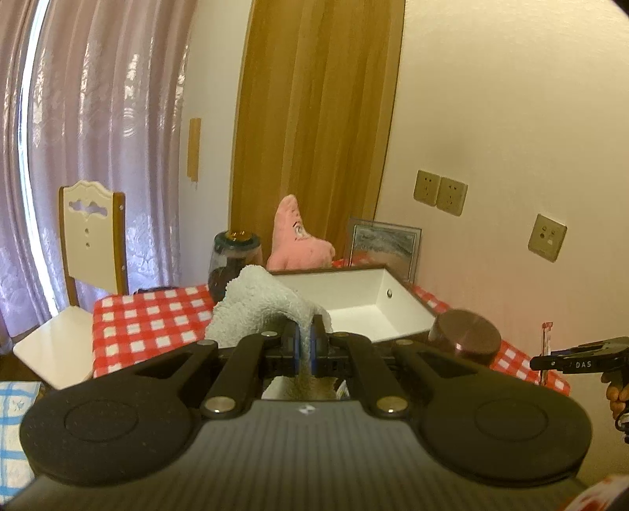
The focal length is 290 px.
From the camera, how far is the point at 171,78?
3.708ft

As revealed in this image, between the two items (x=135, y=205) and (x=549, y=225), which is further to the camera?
(x=135, y=205)

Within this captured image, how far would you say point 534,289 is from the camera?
55.1 cm

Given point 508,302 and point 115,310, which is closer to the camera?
point 115,310

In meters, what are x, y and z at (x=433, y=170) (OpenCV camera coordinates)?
(0.365, -0.229, 0.771)

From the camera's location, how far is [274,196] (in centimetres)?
74.2

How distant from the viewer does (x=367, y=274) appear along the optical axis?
2.233 feet

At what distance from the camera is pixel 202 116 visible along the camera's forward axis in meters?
0.868

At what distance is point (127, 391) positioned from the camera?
0.057 metres

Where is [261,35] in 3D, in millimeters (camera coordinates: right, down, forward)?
(-104, -492, 538)

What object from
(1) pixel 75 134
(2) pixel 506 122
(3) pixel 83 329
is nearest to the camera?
(2) pixel 506 122

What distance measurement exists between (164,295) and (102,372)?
10.95 inches

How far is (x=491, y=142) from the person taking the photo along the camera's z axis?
0.602m

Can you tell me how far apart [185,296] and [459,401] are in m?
0.698

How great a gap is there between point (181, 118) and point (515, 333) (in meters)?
1.527

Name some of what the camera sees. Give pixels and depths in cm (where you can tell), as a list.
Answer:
- white open box (393, 314): 65.7 cm
- glass jar (235, 255)
- white chair (90, 235): 85.7 cm
- fluffy white towel (259, 307): 13.7 cm

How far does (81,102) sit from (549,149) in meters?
1.701

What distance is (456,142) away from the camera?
690mm
